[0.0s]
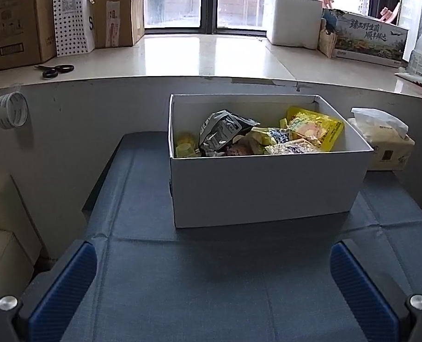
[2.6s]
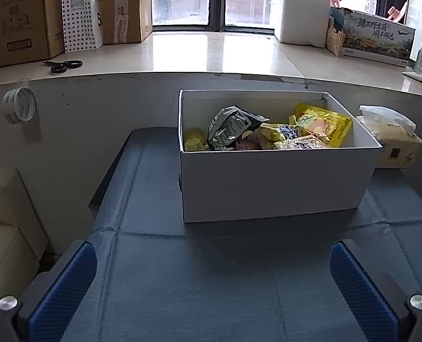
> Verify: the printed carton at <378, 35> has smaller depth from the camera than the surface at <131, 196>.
No.
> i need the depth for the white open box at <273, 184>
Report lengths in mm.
372 millimetres.
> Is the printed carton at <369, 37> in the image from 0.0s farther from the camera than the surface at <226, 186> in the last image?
Yes.
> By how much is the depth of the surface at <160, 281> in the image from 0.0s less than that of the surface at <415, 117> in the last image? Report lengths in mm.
273 millimetres.
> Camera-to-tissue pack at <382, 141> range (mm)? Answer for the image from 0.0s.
480 millimetres.
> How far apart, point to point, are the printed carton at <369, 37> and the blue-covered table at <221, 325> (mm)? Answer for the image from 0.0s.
938 millimetres.
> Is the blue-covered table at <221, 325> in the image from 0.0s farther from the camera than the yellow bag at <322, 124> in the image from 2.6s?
No.
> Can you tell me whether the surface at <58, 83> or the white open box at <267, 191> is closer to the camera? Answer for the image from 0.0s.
The white open box at <267, 191>.
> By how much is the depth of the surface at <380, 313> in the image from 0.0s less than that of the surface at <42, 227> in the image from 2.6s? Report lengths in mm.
779 millimetres.
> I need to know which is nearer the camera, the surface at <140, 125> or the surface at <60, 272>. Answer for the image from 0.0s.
The surface at <60, 272>.
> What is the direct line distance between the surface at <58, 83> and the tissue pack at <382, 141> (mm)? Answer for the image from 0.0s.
691 millimetres.
